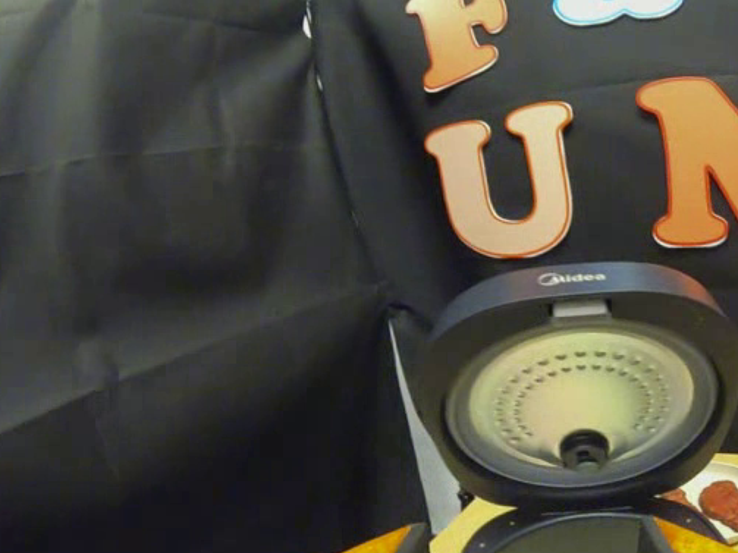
Distance from camera to the spot at pixel x=382, y=167: does it exceed 0.8 meters? Yes or no?
yes
Relative to the camera, is the spot at pixel x=414, y=225 nearer than the spot at pixel x=427, y=495? Yes or no?
yes
1 meter — is the spot at pixel x=499, y=97 closer than that to the camera? Yes or no?
yes
How far into the scene is the spot at pixel x=637, y=40, counting from the camera?
around 0.611 meters
